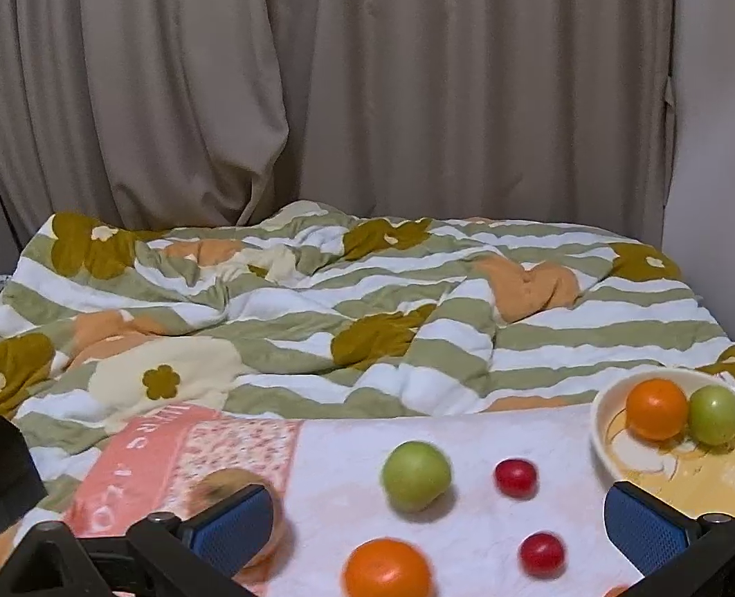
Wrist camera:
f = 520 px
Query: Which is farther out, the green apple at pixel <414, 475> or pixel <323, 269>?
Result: pixel <323, 269>
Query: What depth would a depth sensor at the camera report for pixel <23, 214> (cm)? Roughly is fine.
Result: 145 centimeters
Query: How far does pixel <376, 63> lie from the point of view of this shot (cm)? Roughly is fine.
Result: 136 centimeters
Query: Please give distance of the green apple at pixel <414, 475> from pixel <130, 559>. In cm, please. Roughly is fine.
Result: 29 centimeters
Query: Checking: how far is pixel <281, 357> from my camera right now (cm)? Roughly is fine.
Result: 88 centimeters
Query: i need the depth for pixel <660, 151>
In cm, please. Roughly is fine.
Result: 128 centimeters
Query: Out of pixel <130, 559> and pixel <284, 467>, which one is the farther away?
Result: pixel <284, 467>
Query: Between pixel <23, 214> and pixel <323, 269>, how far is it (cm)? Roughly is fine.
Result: 112 centimeters
